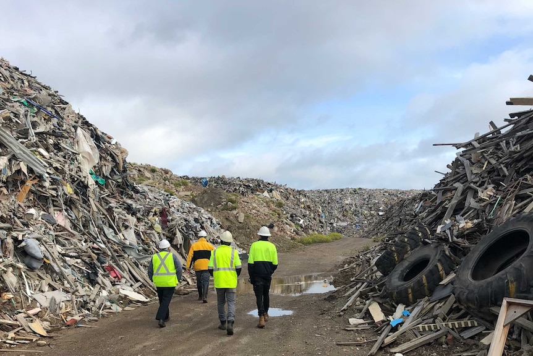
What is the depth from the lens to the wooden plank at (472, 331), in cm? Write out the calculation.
Edge pixels: (461, 336), (484, 326)
Physical span parallel to the image plane ≈ 36.7 cm
Span in the image = √((484 − 461)² + (336 − 326)²) = 25 px
Focal length ≈ 400 px
Distance from the camera = focal length × physical span / span in the image = 400 × 36.7 / 25 = 587.2 cm
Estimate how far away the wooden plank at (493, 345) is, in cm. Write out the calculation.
Edge pixels: (499, 332), (499, 355)
Physical span parallel to the image plane ≈ 31.0 cm
Span in the image = 355 − 332 = 23 px
Distance from the camera = focal length × physical span / span in the image = 400 × 31.0 / 23 = 539.1 cm
